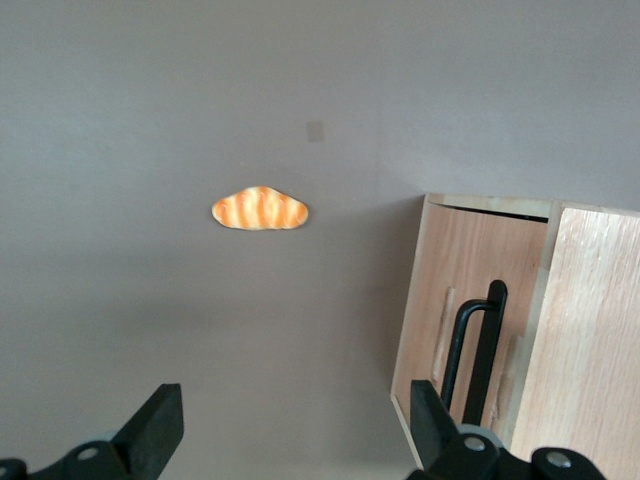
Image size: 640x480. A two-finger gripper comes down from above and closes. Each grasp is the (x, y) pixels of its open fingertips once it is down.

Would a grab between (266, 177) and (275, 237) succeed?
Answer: Yes

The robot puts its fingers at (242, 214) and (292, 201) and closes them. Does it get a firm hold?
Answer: No

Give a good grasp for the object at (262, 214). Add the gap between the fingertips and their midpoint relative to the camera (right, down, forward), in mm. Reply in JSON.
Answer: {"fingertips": [[261, 180], [262, 234]], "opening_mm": 81, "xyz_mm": [-91, -57, 578]}

